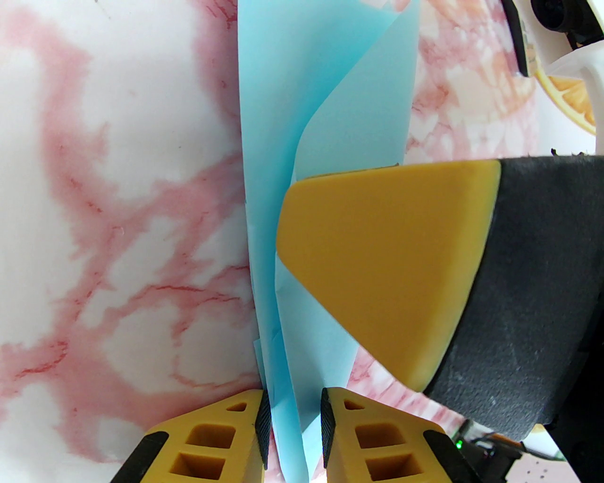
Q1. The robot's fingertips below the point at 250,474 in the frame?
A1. no

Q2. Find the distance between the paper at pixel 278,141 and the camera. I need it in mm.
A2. about 71 mm

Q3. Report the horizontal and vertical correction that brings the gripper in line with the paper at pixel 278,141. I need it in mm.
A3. 2 mm to the right, then 71 mm up

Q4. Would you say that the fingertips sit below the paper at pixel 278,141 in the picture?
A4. yes

